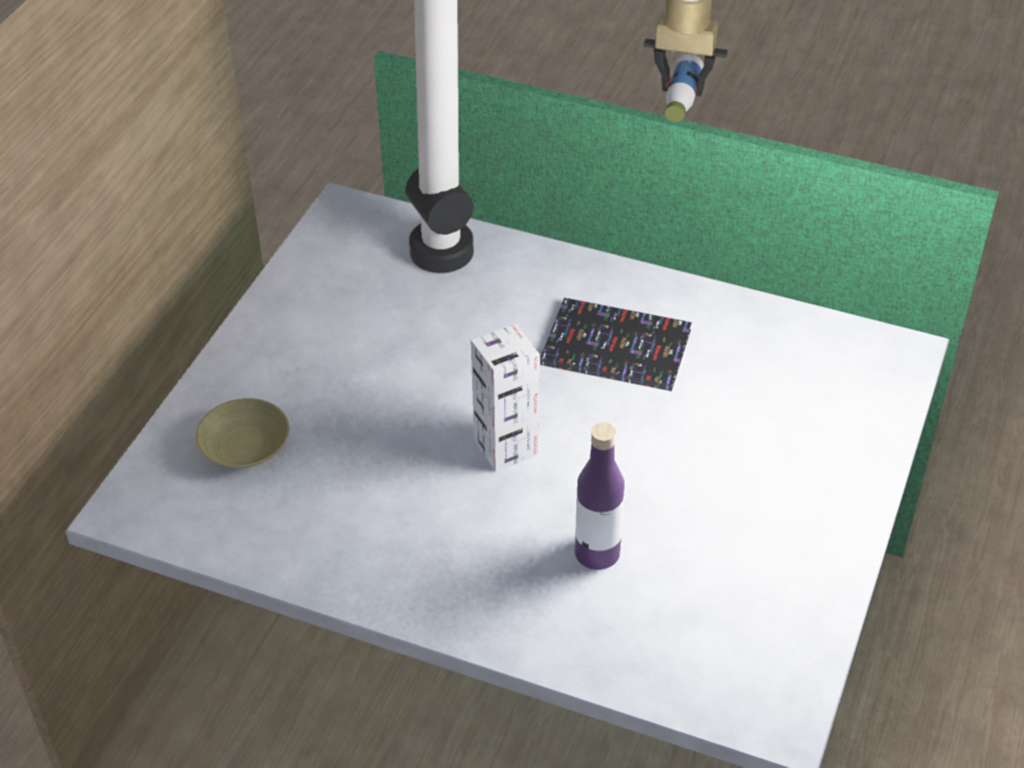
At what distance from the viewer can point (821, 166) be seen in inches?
100.98

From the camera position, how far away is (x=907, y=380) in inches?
93.08

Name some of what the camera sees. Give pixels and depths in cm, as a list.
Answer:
- bowl [242, 432]: 229.5 cm
- bottle [683, 87]: 254.4 cm

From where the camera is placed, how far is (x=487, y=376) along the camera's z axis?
2138 mm

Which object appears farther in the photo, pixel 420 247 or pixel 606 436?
pixel 420 247

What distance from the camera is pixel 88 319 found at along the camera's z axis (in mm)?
2396

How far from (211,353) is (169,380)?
30.2cm

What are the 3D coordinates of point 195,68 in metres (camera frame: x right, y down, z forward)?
(-0.479, -0.478, 2.497)

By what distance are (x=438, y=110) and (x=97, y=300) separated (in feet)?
1.872

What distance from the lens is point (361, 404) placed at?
7.667 ft

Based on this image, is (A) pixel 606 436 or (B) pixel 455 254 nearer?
(A) pixel 606 436

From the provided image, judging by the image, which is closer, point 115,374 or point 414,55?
point 115,374

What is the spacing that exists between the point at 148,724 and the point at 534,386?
1119mm

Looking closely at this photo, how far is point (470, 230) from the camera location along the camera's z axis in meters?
2.551

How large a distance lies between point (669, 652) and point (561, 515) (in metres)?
0.255

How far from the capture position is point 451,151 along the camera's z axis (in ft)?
7.862

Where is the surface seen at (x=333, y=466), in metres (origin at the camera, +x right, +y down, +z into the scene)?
(-0.244, 0.113, 2.255)

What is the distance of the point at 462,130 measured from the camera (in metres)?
2.793
